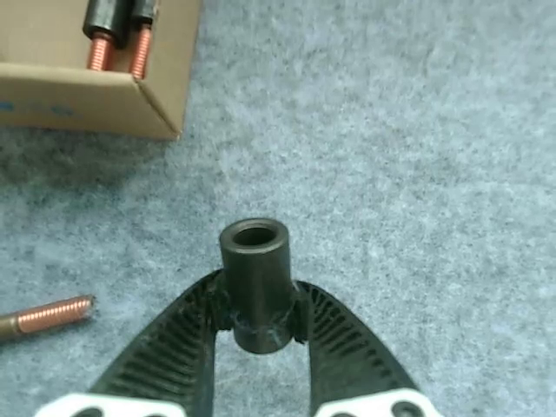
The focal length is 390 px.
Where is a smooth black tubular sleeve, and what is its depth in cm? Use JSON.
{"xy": [255, 332], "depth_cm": 10.6}
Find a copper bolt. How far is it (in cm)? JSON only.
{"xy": [37, 319], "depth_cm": 15.4}
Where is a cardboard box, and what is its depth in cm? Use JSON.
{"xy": [49, 90], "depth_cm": 13.3}
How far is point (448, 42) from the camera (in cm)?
18.1
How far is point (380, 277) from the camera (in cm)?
16.4
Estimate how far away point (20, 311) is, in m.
0.156
